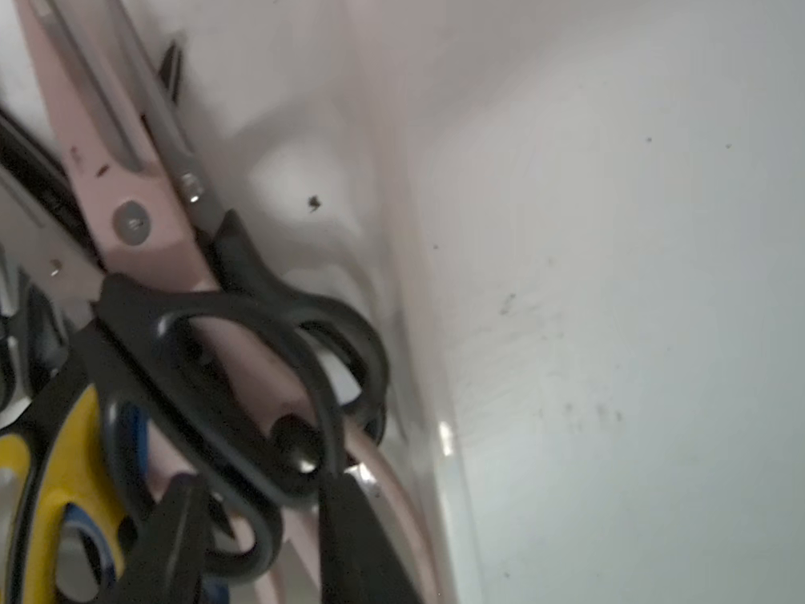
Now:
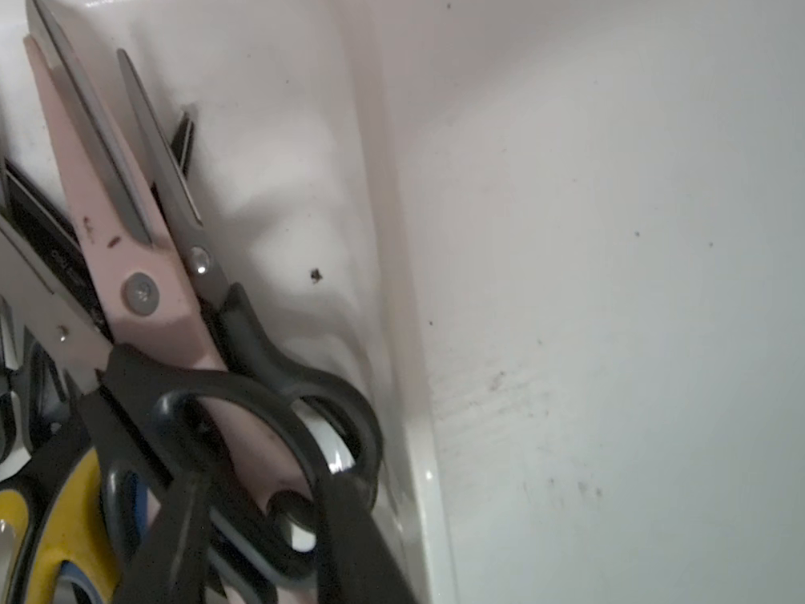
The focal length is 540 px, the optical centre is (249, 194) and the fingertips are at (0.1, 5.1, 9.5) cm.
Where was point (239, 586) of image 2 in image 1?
[245, 512]
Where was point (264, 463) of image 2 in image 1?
[266, 387]
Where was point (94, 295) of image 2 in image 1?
[86, 228]
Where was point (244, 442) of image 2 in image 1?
[245, 367]
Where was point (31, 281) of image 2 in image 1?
[21, 217]
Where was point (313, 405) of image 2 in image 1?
[315, 334]
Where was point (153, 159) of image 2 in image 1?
[140, 86]
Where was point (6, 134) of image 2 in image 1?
out of view
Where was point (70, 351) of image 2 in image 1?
[63, 286]
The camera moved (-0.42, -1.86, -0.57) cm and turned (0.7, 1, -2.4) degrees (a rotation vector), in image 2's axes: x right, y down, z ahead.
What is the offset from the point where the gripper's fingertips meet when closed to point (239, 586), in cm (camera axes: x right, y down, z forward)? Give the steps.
In image 1: (245, 512)
Lens distortion: small, but non-square pixels can throw off triangulation
Depth ≈ 13.3 cm
Right of the camera ≈ -0.2 cm
Down from the camera ≈ 9.0 cm
From the fingertips = (right, down, depth) - fingertips = (-0.2, 9.0, 13.3) - (0.1, 5.1, 9.5) = (-0.3, 3.9, 3.8) cm
If I closed now, would that point be between the fingertips? no
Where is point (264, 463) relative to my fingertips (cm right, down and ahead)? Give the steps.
In image 1: (266, 387)
Lens distortion: small, but non-square pixels can throw off triangulation
Depth ≈ 14.0 cm
Right of the camera ≈ 0.4 cm
Down from the camera ≈ 6.5 cm
From the fingertips = (right, down, depth) - fingertips = (0.4, 6.5, 14.0) - (0.1, 5.1, 9.5) = (0.3, 1.4, 4.5) cm
If I closed now, would that point be between the fingertips? no
